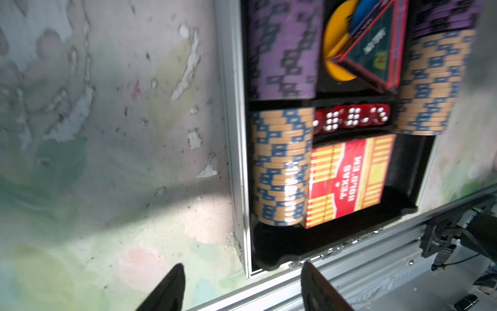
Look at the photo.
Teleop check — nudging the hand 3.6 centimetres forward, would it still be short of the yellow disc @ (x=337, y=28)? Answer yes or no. Yes
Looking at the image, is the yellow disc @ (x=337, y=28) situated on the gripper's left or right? Right
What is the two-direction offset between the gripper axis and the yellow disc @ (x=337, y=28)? 5.8 centimetres right; 10.7 centimetres up
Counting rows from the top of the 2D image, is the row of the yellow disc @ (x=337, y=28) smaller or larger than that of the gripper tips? Smaller
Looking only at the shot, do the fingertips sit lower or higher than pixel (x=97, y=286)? Higher
